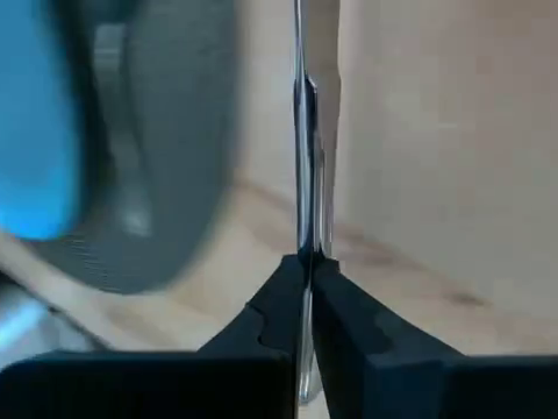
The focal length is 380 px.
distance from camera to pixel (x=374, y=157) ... 112 mm.
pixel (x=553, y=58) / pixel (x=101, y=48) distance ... 139 mm.
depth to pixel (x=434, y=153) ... 102 mm.
